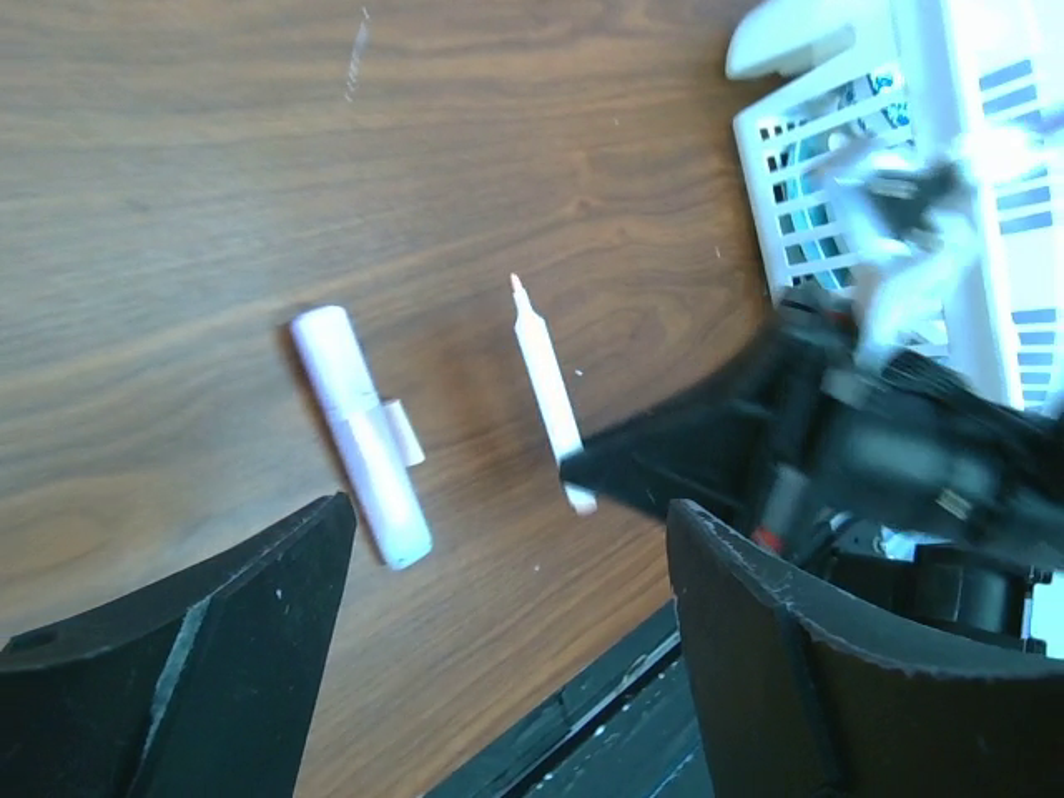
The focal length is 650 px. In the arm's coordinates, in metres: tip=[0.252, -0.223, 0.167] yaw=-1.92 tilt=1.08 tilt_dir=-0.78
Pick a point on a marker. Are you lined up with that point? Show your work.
Marker: pixel (534, 336)
Going straight down, the gripper lands at: (291, 487)
Gap right in the image: about 0.081 m
Gap up in the image: about 0.065 m
Image right, in the arm's axes = (cos(yaw), sin(yaw)) = (cos(-1.92), sin(-1.92)) = (-0.342, -0.940)
Image up, in the arm's axes = (-sin(yaw), cos(yaw)) = (0.940, -0.342)
Move = gap right * image right + gap up * image up = 0.081 * (-0.342, -0.940) + 0.065 * (0.940, -0.342) = (0.033, -0.098) m
Target = tip + move = (0.252, -0.223) + (0.033, -0.098) = (0.285, -0.321) m
Distance to move = sqrt(0.033^2 + (-0.098)^2) = 0.103 m
Lined up (within 0.02 m)? 0.103 >= 0.02, so no
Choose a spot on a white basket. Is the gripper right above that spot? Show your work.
White basket: pixel (970, 65)
Going straight down, the gripper lands at: (291, 487)
Gap right in the image: about 0.284 m
Gap up in the image: about 0.216 m
Image right, in the arm's axes = (cos(yaw), sin(yaw)) = (cos(-1.92), sin(-1.92)) = (-0.342, -0.940)
Image up, in the arm's axes = (-sin(yaw), cos(yaw)) = (0.940, -0.342)
Move = gap right * image right + gap up * image up = 0.284 * (-0.342, -0.940) + 0.216 * (0.940, -0.342) = (0.106, -0.341) m
Target = tip + move = (0.252, -0.223) + (0.106, -0.341) = (0.358, -0.564) m
Distance to move = sqrt(0.106^2 + (-0.341)^2) = 0.357 m
Lined up (within 0.02 m)? 0.357 >= 0.02, so no
